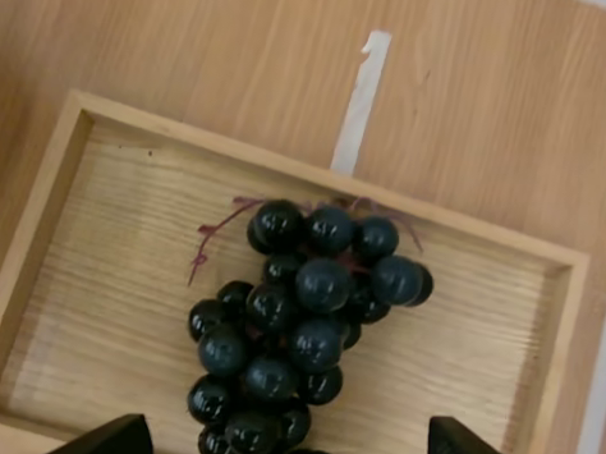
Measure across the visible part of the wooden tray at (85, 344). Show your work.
Physical size ≈ 26.0 cm
Edges: (8, 254), (550, 427)
Size in pixels = √((550 - 8)² + (427 - 254)²) = 569 px
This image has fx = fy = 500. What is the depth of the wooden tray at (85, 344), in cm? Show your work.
Distance = focal length · physical size / size in pixels = 500 · 26.0 / 569 = 22.8 cm
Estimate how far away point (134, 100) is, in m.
0.253
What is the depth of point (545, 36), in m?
0.277
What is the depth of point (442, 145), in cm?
26.6
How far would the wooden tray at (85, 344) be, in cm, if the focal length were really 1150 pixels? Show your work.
Distance = focal length · physical size / size in pixels = 1150 · 26.0 / 569 = 52.5 cm
